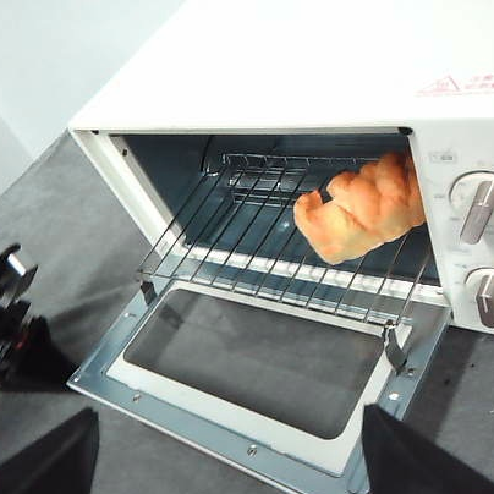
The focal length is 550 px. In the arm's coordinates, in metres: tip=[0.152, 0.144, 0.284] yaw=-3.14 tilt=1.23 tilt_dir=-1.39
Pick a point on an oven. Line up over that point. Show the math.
Oven: pixel (316, 62)
Spot straight below the gripper: below the picture
Offset right in the picture ≈ 0.037 m
Offset up in the picture ≈ 0.285 m
Picture right, in the arm's axes = (cos(yaw), sin(yaw)) = (cos(-3.14), sin(-3.14)) = (-1.000, -0.002)
Picture up, in the arm's axes = (-sin(yaw), cos(yaw)) = (0.002, -1.000)
Move = offset right * picture right + offset up * picture up = 0.037 * (-1.000, -0.002) + 0.285 * (0.002, -1.000) = (-0.036, -0.285) m
Target = tip + move = (0.152, 0.144) + (-0.036, -0.285) = (0.116, -0.141) m
Distance to move = sqrt((-0.036)^2 + (-0.285)^2) = 0.287 m
Lined up already (within 0.02 m)? 0.287 >= 0.02, so no
